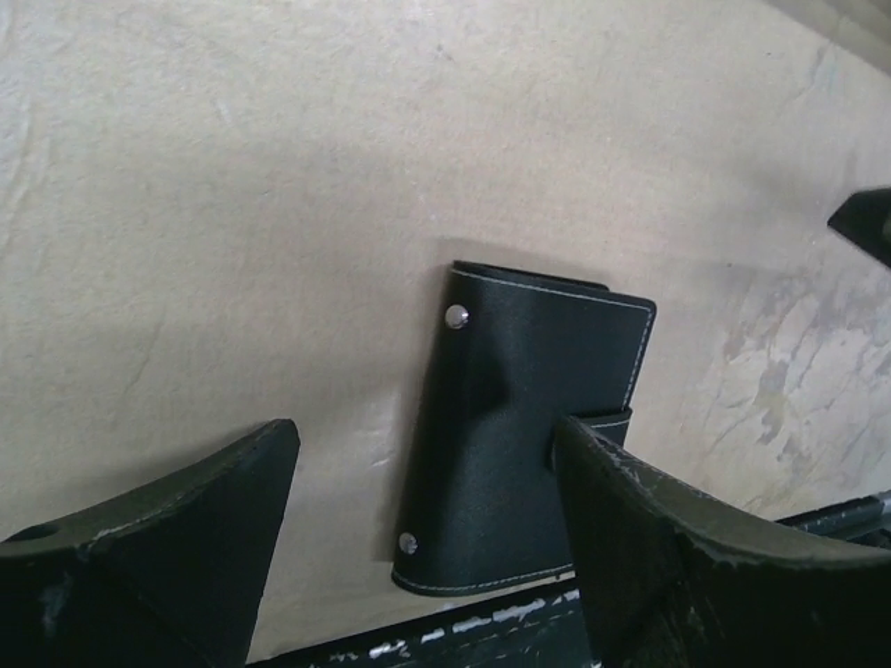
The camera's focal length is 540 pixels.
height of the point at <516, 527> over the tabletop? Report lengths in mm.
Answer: 18
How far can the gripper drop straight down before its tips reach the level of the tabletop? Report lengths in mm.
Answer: 22
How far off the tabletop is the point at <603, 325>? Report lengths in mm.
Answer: 17
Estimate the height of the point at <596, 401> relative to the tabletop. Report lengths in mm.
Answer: 17
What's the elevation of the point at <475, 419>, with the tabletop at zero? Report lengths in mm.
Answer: 16
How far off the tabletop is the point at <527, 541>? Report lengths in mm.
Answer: 18
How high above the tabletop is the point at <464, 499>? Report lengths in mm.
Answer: 17
